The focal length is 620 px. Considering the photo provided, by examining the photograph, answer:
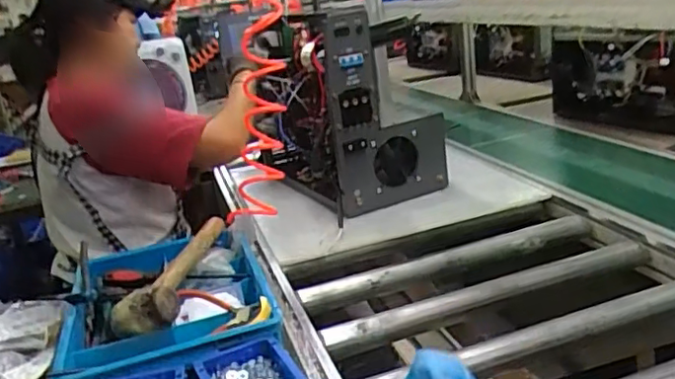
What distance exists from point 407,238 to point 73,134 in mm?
714

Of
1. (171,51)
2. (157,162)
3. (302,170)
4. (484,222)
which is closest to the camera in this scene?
(157,162)

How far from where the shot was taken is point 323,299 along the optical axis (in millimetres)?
1126

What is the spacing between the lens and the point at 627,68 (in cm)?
176.9

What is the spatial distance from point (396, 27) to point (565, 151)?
0.655 metres

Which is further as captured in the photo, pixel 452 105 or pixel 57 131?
pixel 452 105

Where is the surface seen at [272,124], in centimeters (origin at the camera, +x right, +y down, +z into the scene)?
(-16.8, -16.8, 160.3)

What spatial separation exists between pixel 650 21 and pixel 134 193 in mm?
1053

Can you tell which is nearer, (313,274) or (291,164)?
(313,274)

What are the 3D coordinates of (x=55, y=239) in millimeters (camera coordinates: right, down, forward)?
(-635, 112, 1389)

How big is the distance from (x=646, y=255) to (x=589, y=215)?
7.13 inches

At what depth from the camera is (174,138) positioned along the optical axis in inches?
47.15

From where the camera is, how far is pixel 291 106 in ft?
5.287

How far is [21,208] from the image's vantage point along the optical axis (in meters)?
1.781

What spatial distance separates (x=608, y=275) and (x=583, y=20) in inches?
19.61

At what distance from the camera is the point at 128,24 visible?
1.340 metres

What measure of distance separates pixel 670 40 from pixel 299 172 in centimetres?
100.0

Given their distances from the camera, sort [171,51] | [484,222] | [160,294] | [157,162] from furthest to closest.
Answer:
[171,51] > [484,222] > [157,162] > [160,294]

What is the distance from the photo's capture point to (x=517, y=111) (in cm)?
229.1

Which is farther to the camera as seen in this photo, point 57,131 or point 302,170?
point 302,170

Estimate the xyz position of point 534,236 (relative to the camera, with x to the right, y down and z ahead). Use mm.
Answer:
(401, 95, 1255)

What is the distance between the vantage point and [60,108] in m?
1.228

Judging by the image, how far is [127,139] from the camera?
1.218m
